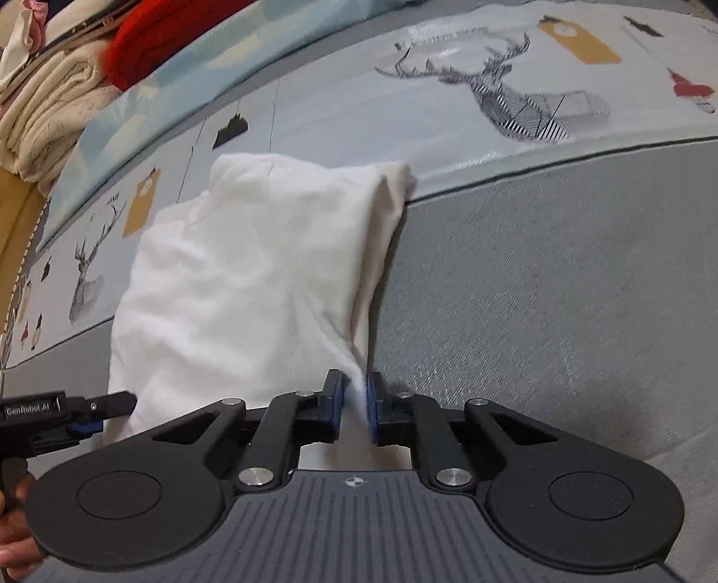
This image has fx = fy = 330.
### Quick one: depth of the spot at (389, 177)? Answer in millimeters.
Estimated at 222 mm.

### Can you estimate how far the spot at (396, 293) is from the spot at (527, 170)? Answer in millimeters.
I get 134 mm.

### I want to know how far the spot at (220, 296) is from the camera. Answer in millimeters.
It's roughly 189 mm from the lens.

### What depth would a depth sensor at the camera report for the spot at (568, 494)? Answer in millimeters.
About 45 mm.

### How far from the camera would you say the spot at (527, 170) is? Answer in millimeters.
Roughly 207 mm.

